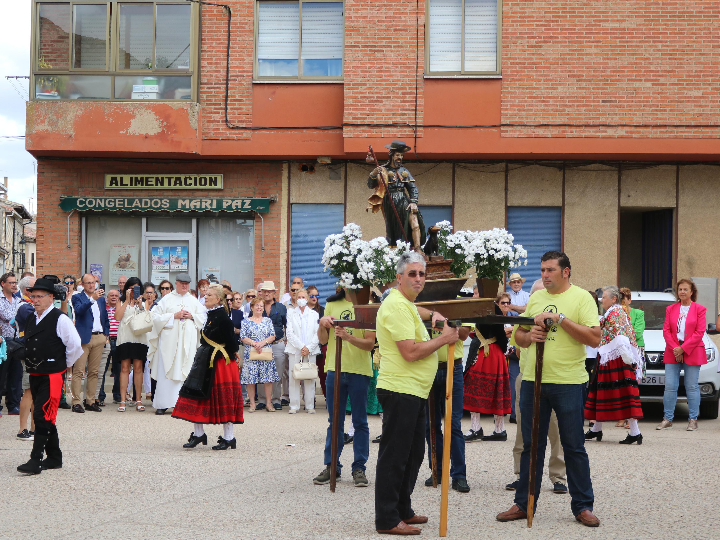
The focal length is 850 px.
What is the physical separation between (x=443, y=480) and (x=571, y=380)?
51.3 inches

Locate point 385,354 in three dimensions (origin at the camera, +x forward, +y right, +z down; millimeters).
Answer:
(6231, 187, 621)

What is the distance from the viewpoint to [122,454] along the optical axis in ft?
30.5

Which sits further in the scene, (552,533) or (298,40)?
(298,40)

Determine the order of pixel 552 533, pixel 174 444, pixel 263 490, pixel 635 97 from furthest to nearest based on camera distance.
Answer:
pixel 635 97, pixel 174 444, pixel 263 490, pixel 552 533

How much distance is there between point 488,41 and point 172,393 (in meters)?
9.48

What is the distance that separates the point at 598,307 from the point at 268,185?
796 centimetres

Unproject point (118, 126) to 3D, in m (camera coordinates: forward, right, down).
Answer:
(16.99, -4.86, -2.89)

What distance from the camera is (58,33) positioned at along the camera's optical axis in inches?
692

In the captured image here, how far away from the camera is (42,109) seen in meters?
17.1

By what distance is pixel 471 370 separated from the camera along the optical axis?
11.0 metres

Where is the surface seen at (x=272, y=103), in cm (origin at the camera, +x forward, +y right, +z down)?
(1741, -179, -342)

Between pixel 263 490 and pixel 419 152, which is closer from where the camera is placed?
pixel 263 490

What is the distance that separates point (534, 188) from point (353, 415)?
10761mm

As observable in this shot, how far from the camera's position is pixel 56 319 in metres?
8.69

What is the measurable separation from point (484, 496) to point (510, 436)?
387cm

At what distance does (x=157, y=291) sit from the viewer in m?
17.8

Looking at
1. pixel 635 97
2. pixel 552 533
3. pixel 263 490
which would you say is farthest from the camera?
pixel 635 97

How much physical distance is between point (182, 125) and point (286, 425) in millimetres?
7559

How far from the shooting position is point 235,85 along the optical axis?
17.5 m

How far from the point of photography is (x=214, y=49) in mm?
17524

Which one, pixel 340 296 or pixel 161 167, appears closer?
pixel 340 296

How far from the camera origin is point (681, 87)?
1687 cm
